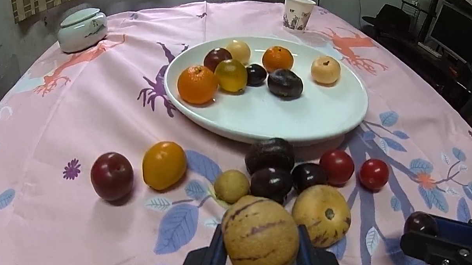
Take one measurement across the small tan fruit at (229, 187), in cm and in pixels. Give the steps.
True size ≈ 2.8 cm
Opposite edges: (216, 195), (247, 177)
Size in the image = √((247 - 216)² + (195 - 177)²) = 36 px
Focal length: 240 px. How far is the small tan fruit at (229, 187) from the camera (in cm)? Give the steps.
Distance = focal length × true size / size in the image = 240 × 2.8 / 36 = 18.7 cm
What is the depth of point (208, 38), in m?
0.431
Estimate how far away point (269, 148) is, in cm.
19.0
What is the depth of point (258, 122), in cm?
25.8
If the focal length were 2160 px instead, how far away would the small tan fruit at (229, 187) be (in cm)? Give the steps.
Distance = focal length × true size / size in the image = 2160 × 2.8 / 36 = 168.0 cm
